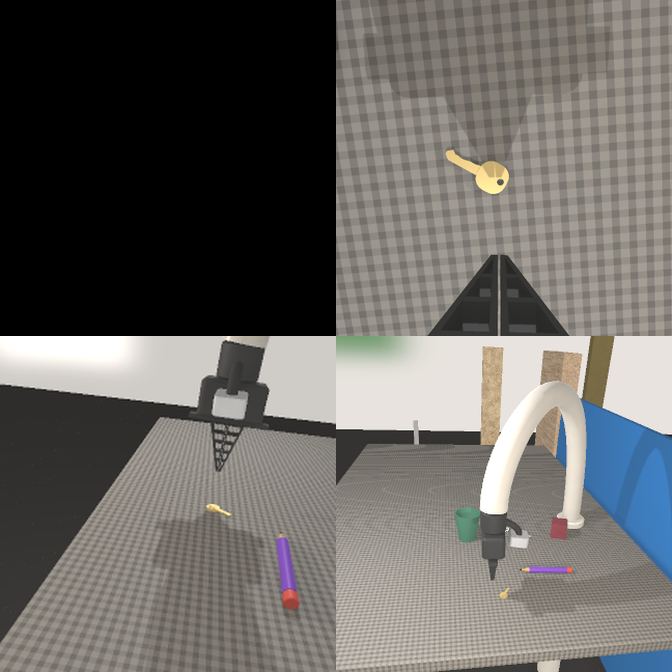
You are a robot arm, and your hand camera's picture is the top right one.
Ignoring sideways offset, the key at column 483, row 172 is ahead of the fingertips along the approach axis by 5 centimeters.
